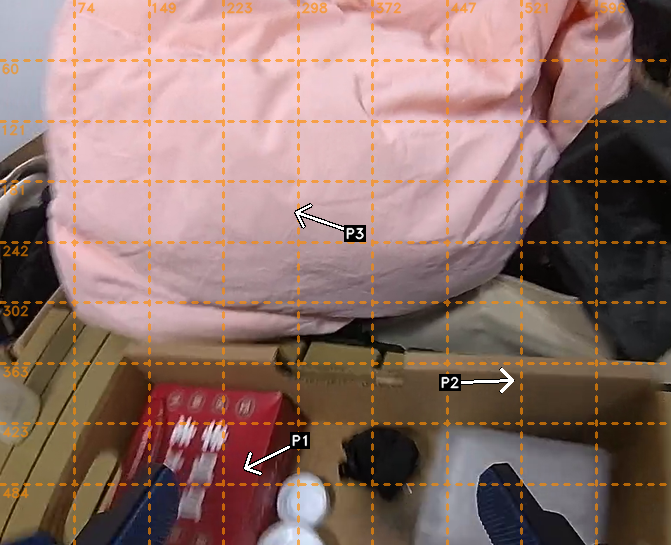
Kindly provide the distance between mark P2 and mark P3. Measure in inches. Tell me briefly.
Around 5 in.
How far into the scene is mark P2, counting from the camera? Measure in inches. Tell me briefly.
Roughly 7 in.
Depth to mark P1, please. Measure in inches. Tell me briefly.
The depth is 8 in.
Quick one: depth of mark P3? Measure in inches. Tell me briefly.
Depth: 8 in.
